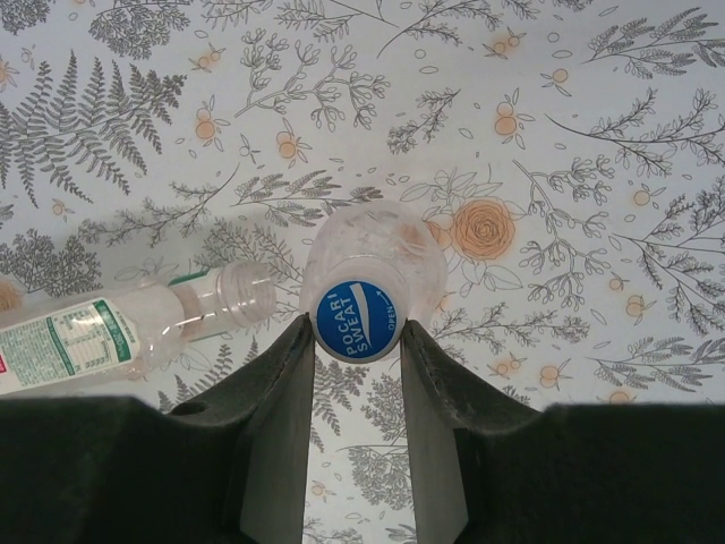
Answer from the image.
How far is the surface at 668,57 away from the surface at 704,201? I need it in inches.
3.5 inches.
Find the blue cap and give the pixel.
357,319
